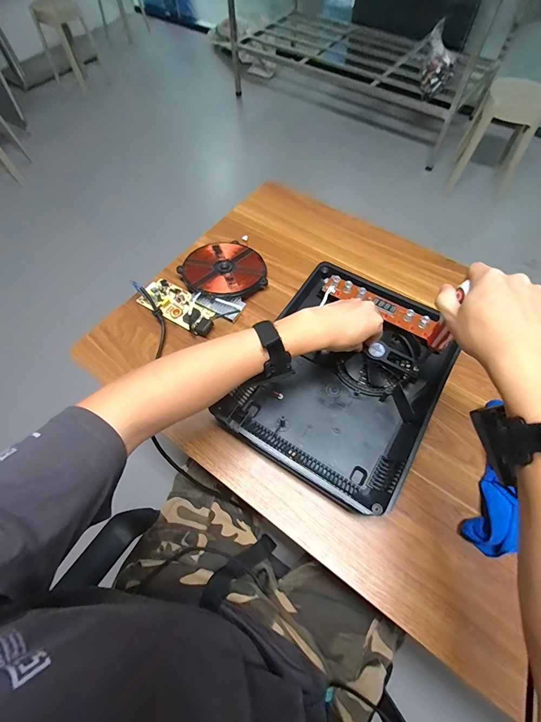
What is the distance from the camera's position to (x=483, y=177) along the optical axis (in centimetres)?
191.2

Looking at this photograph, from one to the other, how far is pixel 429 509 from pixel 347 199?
2.38 meters

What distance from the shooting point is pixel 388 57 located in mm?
2004

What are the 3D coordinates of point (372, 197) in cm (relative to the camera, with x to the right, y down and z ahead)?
(70.6, -112.9, 230.9)

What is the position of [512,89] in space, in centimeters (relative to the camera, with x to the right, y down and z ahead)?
(110.0, -123.3, 151.7)

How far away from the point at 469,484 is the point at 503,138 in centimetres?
213.7

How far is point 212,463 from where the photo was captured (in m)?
0.49

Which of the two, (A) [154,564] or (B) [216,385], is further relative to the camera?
(A) [154,564]

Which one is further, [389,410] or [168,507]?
[168,507]

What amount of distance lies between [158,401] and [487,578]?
0.46 m

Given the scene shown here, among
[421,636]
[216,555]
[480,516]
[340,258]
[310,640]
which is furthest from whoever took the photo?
[340,258]

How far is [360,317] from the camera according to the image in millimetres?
438

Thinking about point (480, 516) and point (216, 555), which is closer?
point (480, 516)

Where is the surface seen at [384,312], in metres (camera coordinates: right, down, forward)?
(0.188, -0.080, 0.551)

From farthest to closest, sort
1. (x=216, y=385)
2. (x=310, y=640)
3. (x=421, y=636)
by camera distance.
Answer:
1. (x=310, y=640)
2. (x=421, y=636)
3. (x=216, y=385)

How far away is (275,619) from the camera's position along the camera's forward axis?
522 mm

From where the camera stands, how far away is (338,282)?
57.8cm

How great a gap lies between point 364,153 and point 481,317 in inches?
93.74

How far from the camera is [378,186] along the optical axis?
7.384 ft

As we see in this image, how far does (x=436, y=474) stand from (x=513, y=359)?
27.7cm

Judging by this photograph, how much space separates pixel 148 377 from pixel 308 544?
0.30 meters

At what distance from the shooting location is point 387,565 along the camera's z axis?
0.43m

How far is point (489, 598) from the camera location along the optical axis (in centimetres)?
40.9
